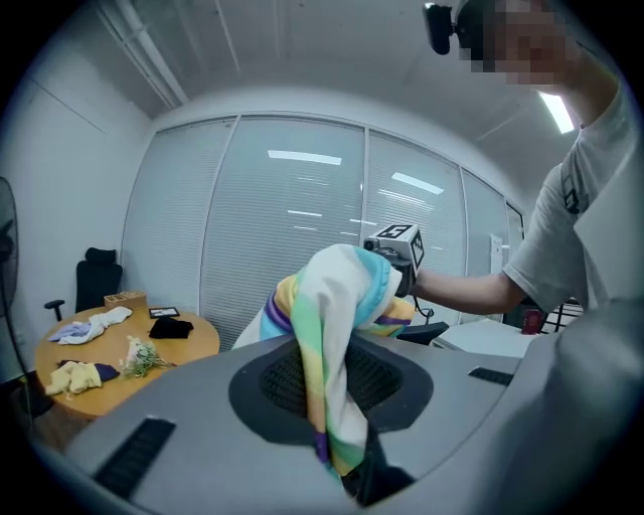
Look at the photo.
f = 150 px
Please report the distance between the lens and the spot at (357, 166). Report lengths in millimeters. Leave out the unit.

1020

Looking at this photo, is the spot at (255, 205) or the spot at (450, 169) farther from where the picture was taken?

spot at (450, 169)

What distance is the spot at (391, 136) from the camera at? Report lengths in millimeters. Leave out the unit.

1060

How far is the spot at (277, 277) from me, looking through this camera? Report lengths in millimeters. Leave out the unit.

940

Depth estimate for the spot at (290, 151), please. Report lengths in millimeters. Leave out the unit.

968

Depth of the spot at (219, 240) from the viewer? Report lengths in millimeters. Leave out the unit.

904

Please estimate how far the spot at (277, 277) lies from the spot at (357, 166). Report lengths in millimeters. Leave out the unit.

980

